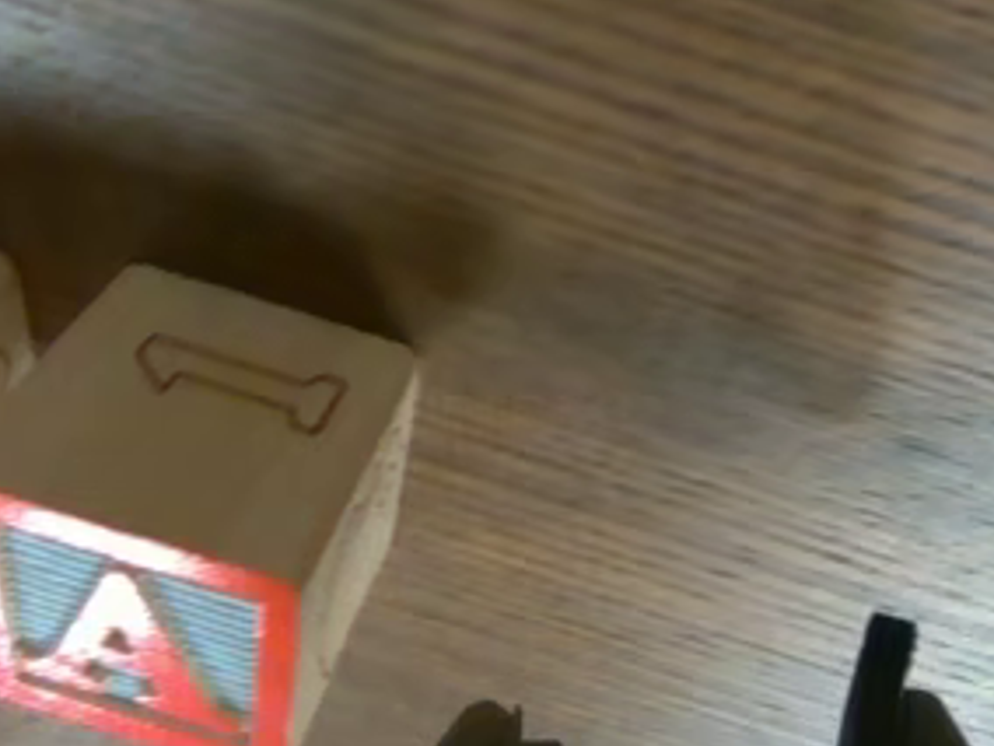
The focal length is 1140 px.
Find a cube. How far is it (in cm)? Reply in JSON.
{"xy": [166, 499], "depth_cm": 8.9}
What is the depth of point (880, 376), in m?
0.102
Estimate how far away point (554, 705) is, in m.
0.140
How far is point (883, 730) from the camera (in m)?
0.081
